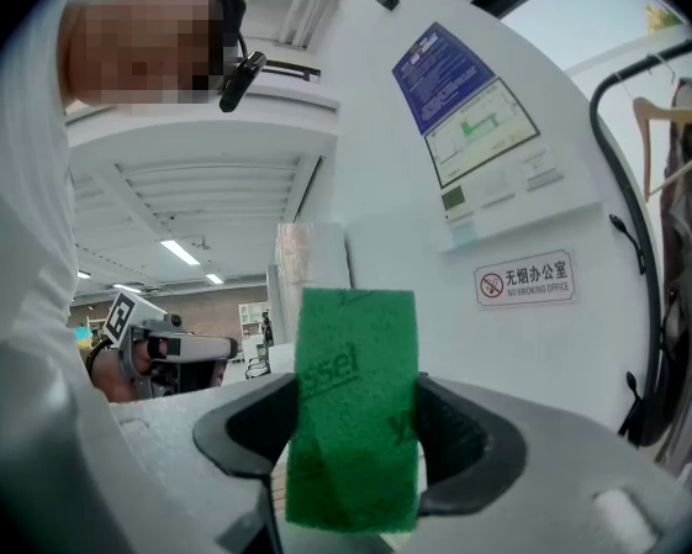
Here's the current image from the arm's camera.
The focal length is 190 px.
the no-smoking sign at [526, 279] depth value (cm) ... 33.6
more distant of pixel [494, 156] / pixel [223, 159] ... pixel [223, 159]
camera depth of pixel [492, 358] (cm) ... 40.4
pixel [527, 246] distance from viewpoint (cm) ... 33.1
